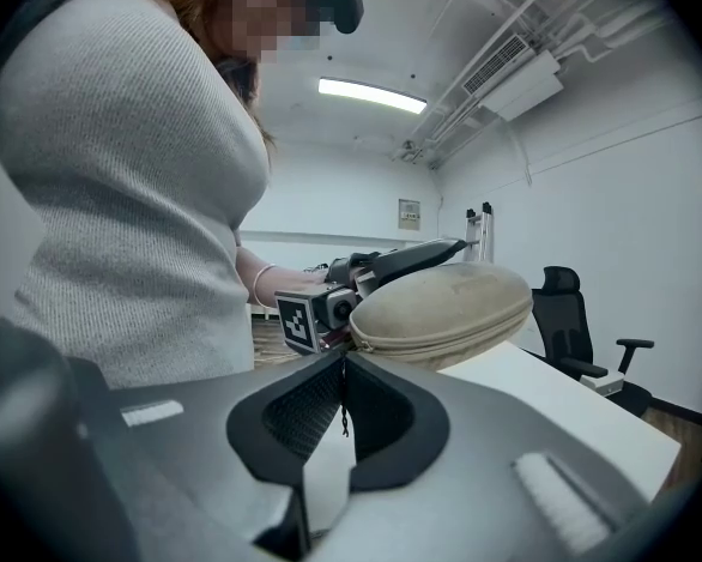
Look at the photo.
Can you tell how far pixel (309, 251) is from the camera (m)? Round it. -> 2.74
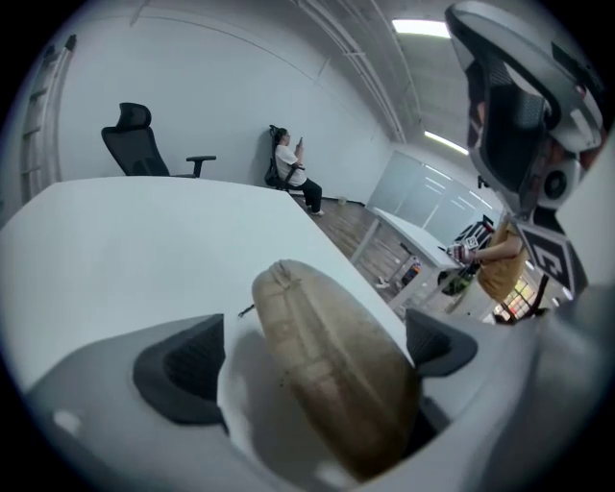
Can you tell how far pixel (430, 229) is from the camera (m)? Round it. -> 3.62
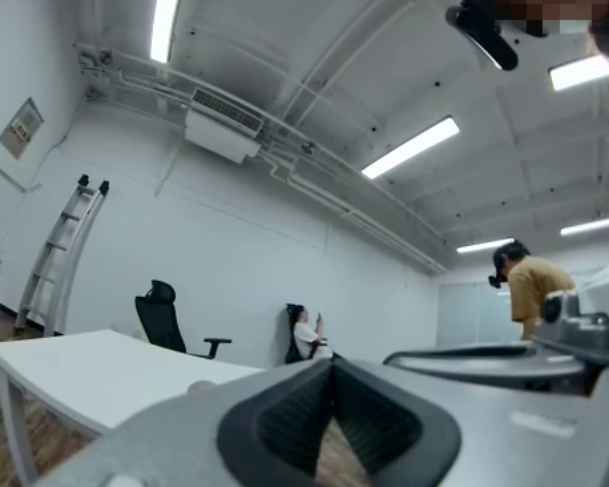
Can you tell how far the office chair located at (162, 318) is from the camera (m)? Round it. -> 1.30
